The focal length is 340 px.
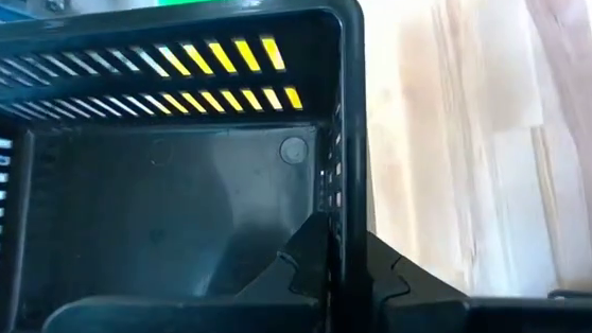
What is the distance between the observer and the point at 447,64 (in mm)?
376

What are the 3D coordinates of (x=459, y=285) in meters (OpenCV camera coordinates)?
(0.171, 0.125, 0.351)

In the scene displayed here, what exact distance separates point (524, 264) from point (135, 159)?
1.128 ft

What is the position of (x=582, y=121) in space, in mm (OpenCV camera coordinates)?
(255, -40, 296)

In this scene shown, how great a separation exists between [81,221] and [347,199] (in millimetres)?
168

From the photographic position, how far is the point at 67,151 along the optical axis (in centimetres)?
19.1

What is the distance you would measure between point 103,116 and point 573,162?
0.367m

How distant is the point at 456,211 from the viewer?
0.359m

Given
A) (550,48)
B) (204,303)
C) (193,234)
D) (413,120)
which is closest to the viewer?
(204,303)

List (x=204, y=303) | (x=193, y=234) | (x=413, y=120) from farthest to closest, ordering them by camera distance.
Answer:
(x=413, y=120)
(x=193, y=234)
(x=204, y=303)

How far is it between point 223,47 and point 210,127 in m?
0.074

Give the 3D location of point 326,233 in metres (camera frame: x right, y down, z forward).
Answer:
(0.008, 0.017, 0.087)

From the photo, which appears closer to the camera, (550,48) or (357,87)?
(357,87)

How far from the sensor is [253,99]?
0.478ft

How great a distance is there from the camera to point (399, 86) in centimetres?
41.0

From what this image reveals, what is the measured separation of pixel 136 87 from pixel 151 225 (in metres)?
0.072

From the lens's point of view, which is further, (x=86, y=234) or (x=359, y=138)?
(x=86, y=234)

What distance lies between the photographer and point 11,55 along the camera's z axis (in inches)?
4.69

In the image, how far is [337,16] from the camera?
0.279ft

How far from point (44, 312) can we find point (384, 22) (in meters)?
0.432

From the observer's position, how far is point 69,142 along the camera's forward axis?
0.628 ft

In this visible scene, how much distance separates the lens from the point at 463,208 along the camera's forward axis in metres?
0.355

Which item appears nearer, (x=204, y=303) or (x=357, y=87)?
(x=204, y=303)
